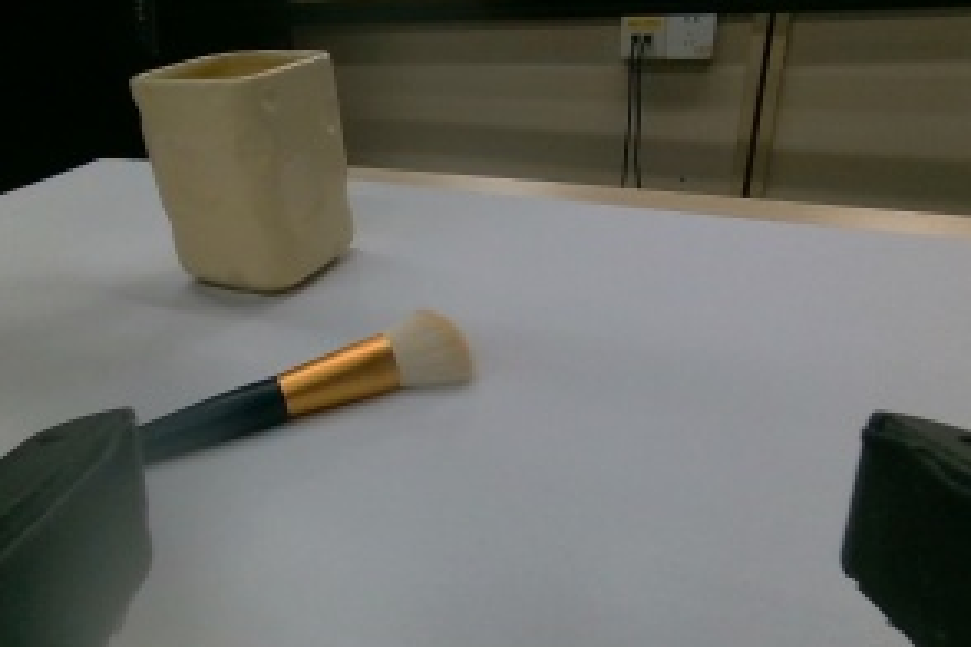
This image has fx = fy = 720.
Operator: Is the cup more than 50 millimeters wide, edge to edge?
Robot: Yep.
